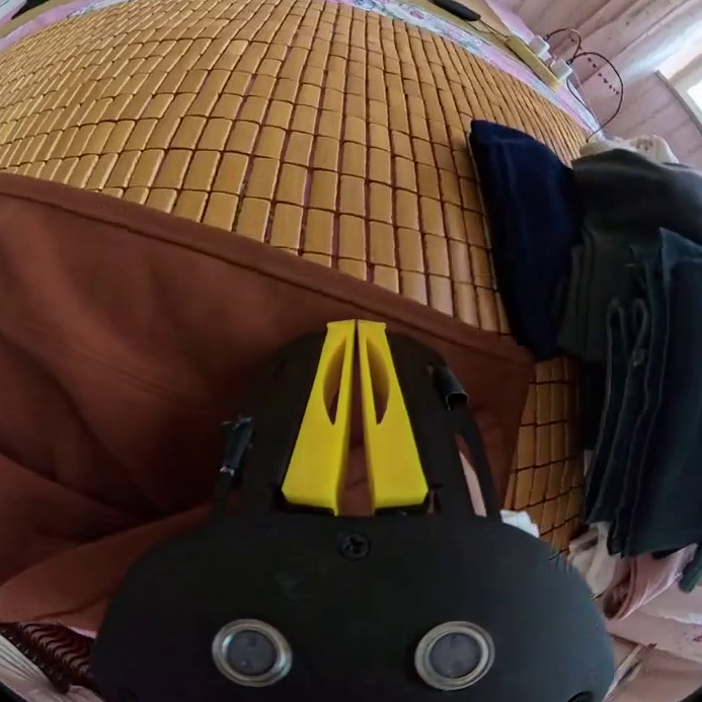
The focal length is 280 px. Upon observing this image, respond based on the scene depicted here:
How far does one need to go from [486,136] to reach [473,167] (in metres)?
0.042

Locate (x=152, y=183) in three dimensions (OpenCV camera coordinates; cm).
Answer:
(-15.7, -12.6, 16.6)

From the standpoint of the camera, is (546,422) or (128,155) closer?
(128,155)

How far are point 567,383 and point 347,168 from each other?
1.028 feet

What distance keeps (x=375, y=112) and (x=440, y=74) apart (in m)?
0.190

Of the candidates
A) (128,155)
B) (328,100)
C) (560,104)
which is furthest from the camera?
(560,104)

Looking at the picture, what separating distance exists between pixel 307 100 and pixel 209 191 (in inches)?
5.75

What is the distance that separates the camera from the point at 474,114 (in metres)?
0.279

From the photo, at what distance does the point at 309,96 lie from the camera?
0.213 m

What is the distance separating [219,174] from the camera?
0.595 feet

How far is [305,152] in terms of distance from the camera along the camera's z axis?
20.4 cm

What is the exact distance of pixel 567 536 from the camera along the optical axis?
24.1 centimetres

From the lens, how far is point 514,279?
0.222 m

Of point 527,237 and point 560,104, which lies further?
point 560,104

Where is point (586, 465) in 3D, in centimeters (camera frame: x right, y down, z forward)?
(27.6, 14.4, 25.4)

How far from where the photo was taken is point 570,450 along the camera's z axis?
0.819 ft

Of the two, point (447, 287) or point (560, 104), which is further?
point (560, 104)

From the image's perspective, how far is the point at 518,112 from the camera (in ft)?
1.061

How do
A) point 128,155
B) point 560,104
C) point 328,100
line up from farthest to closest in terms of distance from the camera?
point 560,104 → point 328,100 → point 128,155

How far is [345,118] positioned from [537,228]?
0.705 feet

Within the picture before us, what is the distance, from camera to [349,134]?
0.219m

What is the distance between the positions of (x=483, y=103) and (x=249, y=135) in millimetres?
356

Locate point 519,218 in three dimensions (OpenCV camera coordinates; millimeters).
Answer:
(155, -119, 214)
